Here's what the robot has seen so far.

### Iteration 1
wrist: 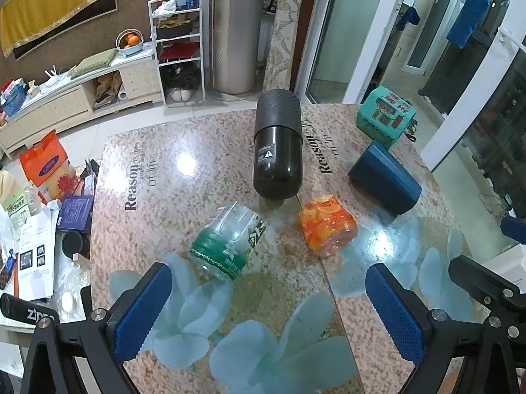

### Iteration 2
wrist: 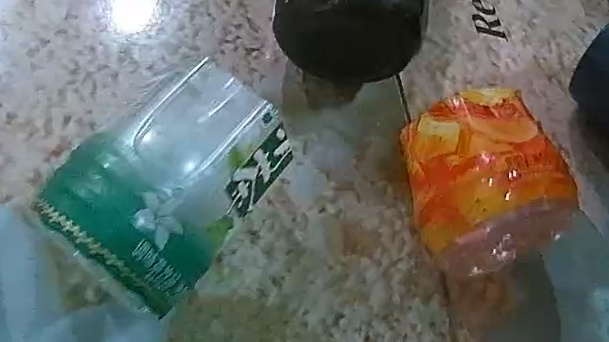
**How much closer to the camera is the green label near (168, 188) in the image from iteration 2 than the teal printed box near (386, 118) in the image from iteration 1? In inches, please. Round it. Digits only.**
9

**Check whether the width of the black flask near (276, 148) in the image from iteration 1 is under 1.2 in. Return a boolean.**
false

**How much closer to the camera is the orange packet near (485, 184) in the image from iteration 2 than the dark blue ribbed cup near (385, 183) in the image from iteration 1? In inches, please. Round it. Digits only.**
6

